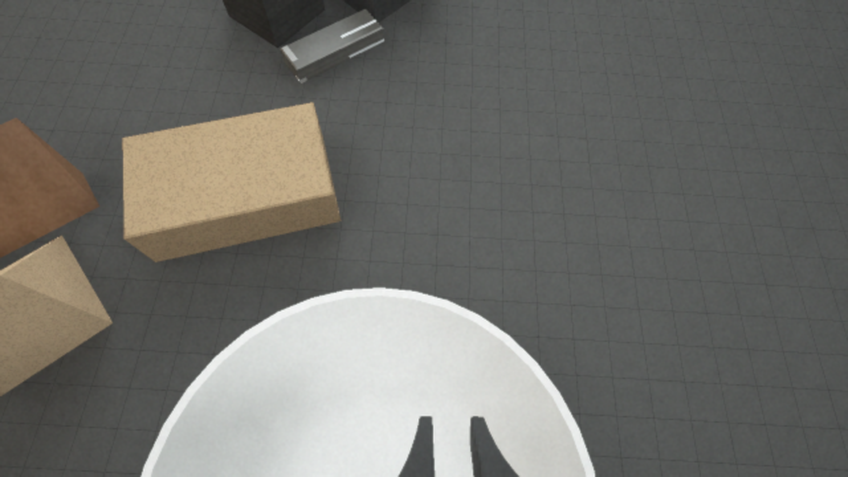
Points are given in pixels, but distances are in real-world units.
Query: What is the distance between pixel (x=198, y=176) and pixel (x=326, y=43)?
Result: 0.11m.
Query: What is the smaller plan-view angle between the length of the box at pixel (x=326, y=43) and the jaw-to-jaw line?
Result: 36 degrees.
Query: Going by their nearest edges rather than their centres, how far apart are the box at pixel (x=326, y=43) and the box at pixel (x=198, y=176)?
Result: 0.04m.
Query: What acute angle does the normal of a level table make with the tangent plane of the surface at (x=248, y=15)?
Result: 0 degrees.
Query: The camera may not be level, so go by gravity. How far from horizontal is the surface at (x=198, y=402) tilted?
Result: 62 degrees.
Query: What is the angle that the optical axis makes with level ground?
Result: 66 degrees.
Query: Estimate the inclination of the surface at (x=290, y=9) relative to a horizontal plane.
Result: 90 degrees.
